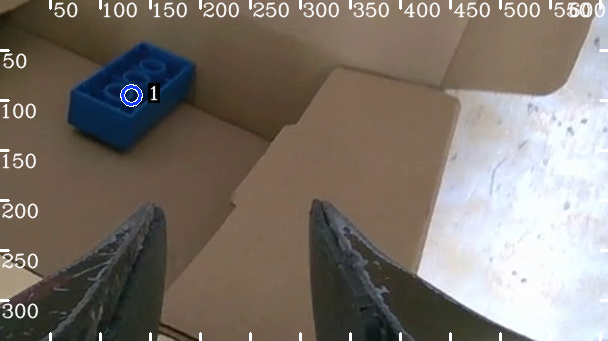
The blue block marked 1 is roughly 4 cm across.
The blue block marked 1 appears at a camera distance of 30 cm.
